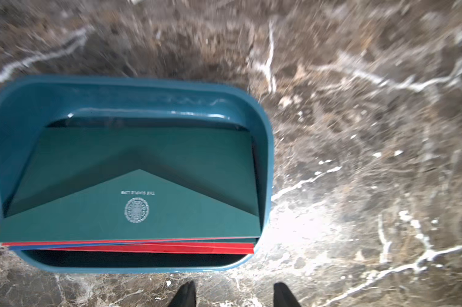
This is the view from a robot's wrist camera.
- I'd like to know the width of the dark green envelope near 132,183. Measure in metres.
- About 0.108 metres
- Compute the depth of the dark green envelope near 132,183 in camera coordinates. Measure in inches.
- About 7.2 inches
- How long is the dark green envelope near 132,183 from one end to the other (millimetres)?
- About 218 millimetres
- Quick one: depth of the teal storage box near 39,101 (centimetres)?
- About 18.7 centimetres
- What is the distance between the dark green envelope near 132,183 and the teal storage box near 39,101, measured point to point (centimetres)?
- About 11.3 centimetres
